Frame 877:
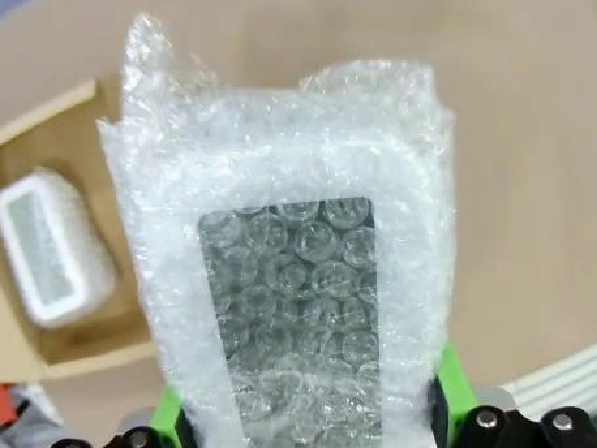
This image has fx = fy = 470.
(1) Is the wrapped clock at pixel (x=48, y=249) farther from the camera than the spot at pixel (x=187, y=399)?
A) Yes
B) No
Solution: A
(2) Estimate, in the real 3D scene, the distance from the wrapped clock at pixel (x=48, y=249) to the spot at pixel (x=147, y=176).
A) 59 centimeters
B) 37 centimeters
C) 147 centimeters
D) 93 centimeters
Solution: B
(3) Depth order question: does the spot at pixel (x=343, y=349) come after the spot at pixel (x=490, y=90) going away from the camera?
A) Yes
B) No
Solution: B
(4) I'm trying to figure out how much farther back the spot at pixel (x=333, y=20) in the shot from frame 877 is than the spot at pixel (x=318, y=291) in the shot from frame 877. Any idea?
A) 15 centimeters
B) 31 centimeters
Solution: B
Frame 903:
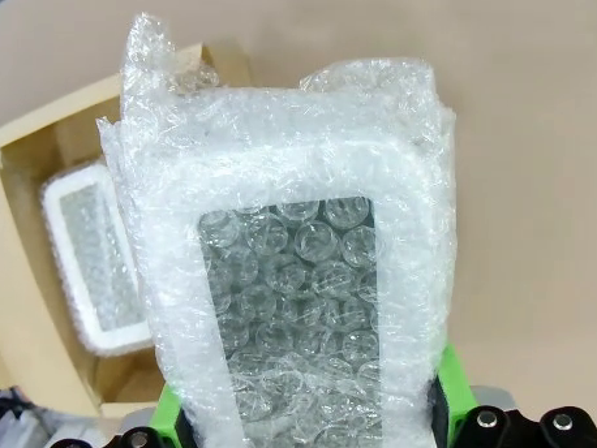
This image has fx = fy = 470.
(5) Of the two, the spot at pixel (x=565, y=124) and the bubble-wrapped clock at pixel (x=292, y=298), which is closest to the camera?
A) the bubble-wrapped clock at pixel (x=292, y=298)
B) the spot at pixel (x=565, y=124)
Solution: A
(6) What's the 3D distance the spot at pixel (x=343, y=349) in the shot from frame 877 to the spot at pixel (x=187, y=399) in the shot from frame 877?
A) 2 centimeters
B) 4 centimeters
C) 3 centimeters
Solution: B
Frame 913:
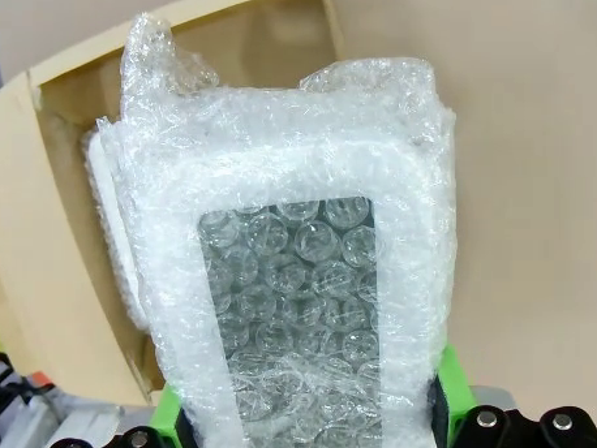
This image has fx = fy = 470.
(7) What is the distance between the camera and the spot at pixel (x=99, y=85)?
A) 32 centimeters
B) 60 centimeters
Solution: A
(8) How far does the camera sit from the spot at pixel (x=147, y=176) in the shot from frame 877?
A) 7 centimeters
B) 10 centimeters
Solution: B
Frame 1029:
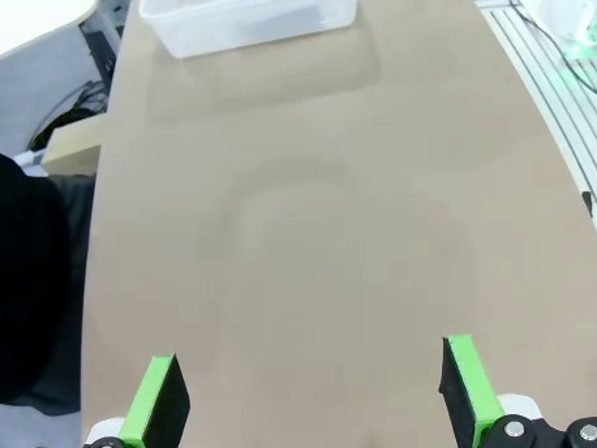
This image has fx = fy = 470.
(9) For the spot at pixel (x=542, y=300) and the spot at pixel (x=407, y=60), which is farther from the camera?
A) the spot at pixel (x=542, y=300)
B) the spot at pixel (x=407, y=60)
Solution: B
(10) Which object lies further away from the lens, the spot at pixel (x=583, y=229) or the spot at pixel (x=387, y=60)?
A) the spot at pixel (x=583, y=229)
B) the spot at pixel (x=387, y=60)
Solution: B
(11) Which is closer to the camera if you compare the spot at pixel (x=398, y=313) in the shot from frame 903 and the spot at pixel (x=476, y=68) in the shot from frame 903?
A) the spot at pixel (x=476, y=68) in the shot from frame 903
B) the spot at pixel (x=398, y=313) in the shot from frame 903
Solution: B
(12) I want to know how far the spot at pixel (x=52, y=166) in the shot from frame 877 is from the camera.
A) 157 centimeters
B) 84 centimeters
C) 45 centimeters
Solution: C
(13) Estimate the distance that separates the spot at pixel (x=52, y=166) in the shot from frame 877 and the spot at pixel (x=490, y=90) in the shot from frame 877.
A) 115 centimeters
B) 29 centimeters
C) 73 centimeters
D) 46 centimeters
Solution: D
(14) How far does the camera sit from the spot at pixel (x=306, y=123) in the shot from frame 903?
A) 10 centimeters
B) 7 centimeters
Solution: A
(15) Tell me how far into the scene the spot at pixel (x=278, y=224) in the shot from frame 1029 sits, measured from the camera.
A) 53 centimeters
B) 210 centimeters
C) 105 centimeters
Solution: A
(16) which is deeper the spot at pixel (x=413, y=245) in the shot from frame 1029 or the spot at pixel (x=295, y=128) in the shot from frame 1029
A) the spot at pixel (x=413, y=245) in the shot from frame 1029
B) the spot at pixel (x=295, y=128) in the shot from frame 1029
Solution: B
